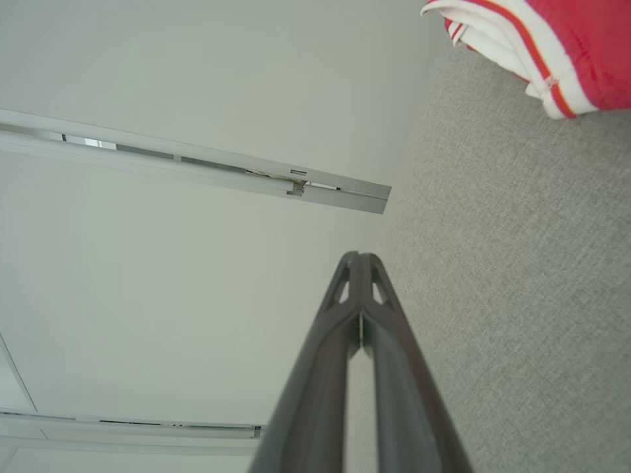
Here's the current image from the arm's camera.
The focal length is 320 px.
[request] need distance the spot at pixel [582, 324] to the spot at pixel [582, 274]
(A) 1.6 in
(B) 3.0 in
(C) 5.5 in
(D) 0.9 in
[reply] D
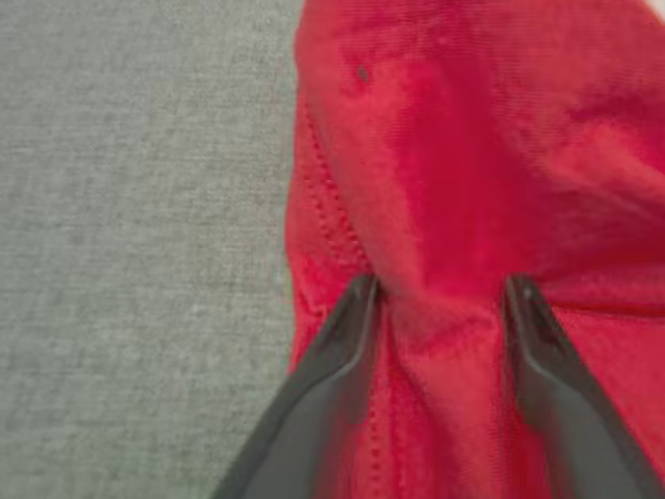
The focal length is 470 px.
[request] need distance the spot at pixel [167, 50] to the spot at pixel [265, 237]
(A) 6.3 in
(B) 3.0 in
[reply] B
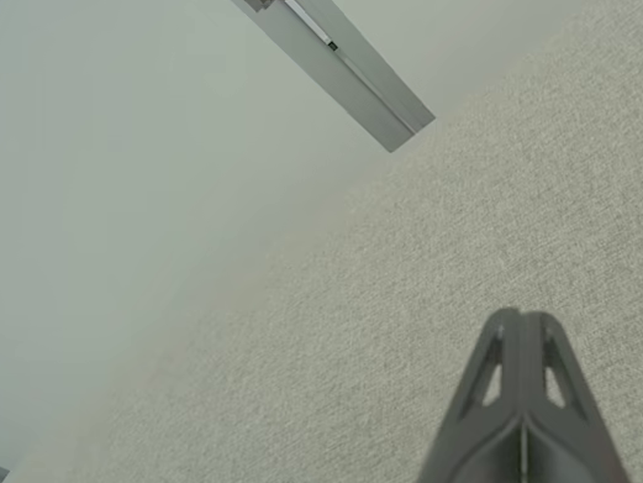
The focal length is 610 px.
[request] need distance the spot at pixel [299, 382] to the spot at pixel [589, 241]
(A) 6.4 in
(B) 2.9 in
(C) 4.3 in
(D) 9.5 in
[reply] A
